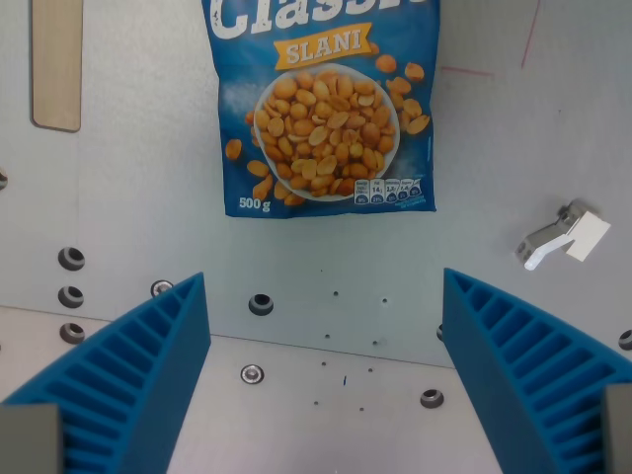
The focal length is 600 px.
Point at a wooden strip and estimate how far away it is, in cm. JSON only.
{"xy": [56, 62], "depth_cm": 37.0}
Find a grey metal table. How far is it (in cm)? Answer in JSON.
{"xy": [138, 197], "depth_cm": 40.4}
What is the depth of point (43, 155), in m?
0.393
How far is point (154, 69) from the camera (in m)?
0.371
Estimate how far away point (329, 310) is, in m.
0.440
